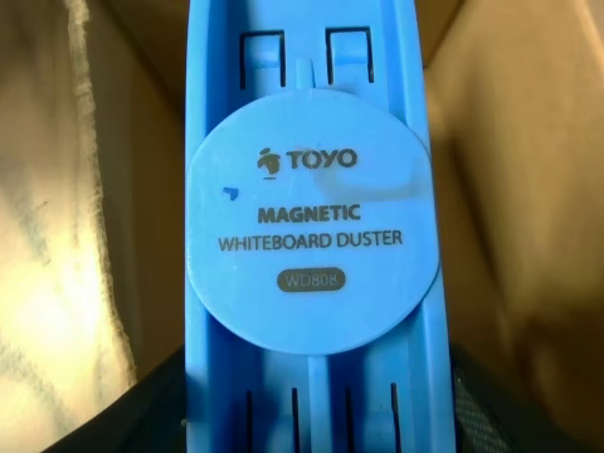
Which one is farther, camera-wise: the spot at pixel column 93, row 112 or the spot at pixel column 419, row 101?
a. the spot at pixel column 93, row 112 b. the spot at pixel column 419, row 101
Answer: a
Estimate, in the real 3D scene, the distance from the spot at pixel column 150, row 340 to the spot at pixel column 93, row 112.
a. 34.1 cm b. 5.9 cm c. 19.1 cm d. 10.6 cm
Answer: b
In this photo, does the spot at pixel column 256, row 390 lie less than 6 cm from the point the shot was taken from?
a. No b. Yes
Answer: a
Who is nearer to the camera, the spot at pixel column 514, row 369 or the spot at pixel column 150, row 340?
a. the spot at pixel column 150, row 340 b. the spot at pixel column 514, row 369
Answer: a
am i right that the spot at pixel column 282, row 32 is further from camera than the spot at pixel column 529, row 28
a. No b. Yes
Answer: a
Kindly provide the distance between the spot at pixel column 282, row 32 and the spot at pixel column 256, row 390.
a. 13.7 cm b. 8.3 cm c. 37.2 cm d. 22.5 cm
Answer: b
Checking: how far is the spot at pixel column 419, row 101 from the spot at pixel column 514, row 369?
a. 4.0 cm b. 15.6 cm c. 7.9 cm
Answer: b
